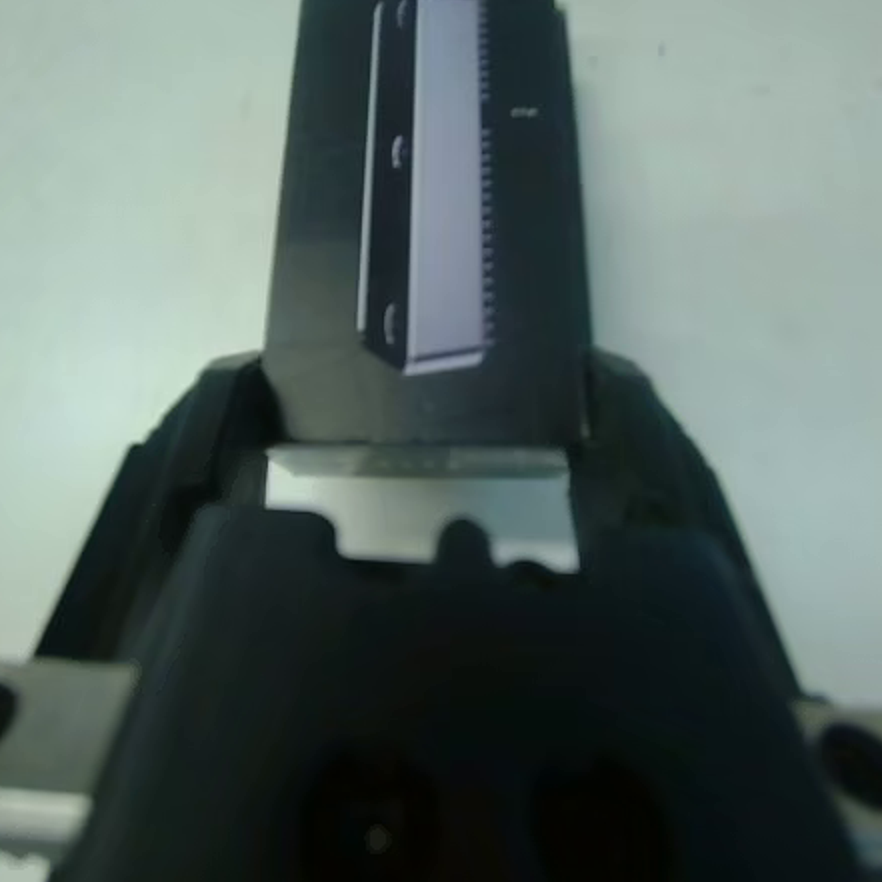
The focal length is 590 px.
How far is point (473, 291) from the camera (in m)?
0.11
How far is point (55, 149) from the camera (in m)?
0.17
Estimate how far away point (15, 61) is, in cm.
18.2
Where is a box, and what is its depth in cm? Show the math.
Location: (431, 333)
Opposite edges: (281, 209), (579, 209)
Size in pixels = 579 - 281 = 298 px
Real size ≈ 5.7 cm
Depth = focal length × real size / size in pixels = 590 × 5.7 / 298 = 11.3 cm
